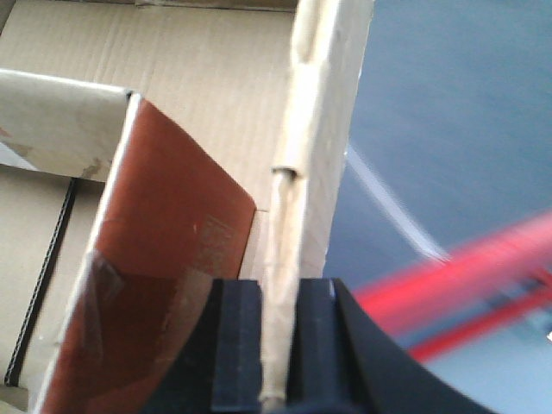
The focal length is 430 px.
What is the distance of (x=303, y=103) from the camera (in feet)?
0.351

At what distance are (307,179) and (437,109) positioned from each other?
72.6cm

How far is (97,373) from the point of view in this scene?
5.06 inches

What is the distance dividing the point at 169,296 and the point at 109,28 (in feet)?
0.842

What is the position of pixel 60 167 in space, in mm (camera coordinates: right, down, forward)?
(-129, -15, 256)

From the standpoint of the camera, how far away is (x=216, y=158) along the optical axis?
0.295 m

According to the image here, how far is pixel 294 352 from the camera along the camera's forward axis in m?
0.088

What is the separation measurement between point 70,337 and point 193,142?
7.7 cm

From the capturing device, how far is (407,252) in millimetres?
616

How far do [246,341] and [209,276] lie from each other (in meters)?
0.114

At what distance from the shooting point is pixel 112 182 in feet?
0.408

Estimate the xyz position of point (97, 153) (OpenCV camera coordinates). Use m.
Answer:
(-0.086, -0.019, 0.206)

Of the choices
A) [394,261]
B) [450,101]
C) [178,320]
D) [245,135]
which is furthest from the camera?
[450,101]

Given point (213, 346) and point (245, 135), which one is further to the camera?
point (245, 135)

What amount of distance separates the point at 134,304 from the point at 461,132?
0.710 m

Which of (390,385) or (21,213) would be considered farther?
(21,213)

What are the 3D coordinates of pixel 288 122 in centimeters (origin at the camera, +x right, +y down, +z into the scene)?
(0.3, -1.8, 10.7)

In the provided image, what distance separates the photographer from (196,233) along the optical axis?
0.563 feet

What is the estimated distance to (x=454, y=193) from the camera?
0.663m

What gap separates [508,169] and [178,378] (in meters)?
0.723

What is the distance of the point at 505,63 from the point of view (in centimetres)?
77.9

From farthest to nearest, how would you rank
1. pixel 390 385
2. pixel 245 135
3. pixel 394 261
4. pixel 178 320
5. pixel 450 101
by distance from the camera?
pixel 450 101
pixel 394 261
pixel 245 135
pixel 178 320
pixel 390 385
